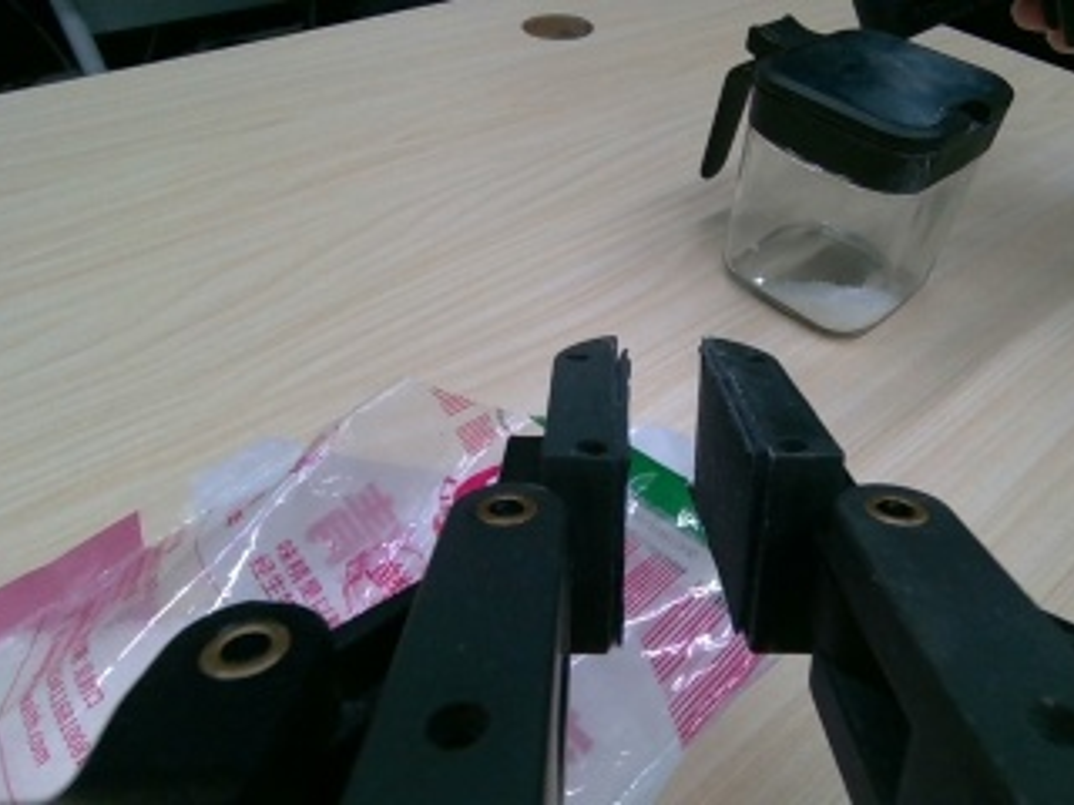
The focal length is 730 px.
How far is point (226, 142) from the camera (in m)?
0.374
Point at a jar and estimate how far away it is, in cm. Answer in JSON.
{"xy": [847, 186], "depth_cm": 24.9}
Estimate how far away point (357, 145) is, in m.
0.379
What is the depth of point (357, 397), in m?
0.258
